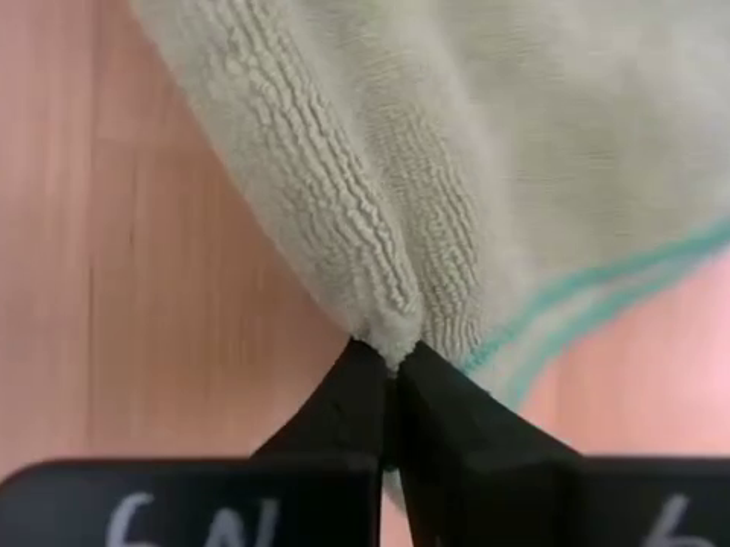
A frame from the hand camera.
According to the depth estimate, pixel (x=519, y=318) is 15 cm from the camera.
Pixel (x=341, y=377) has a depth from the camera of 8 cm.
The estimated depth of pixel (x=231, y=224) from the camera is 12 cm.
